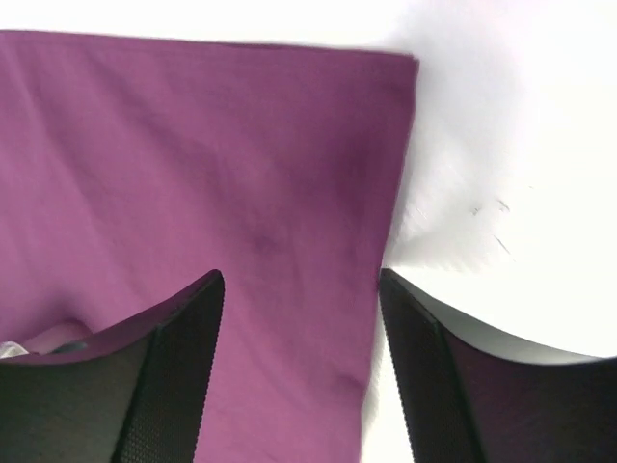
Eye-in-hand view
1. Along the approach axis only, how far from the fingertips to the purple cloth at <164, 163>?
Approx. 73 millimetres.
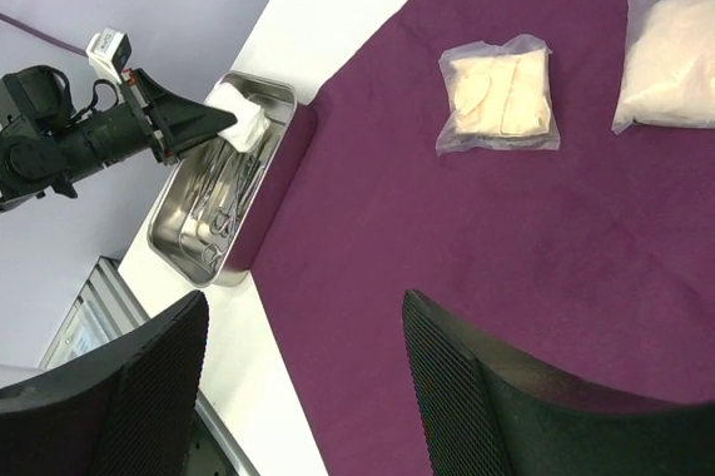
2. Along the approach axis only, how far from the fingertips to the cloth at <574, 252>?
Approx. 136 millimetres.
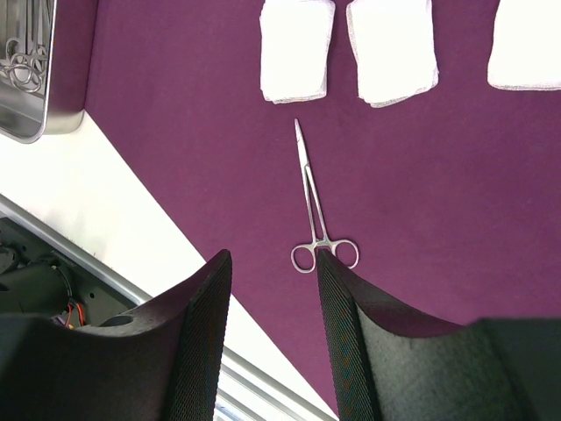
3. Along the approach axis only, how far from the fingertips to the cloth at <390, 31>?
Approx. 150 millimetres.
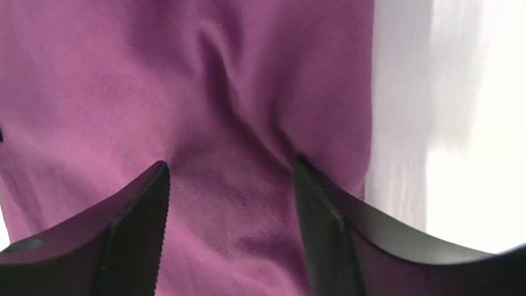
4. Along the approach axis only, how far from the fingertips to the purple cloth at <175, 16>?
Approx. 43 millimetres.
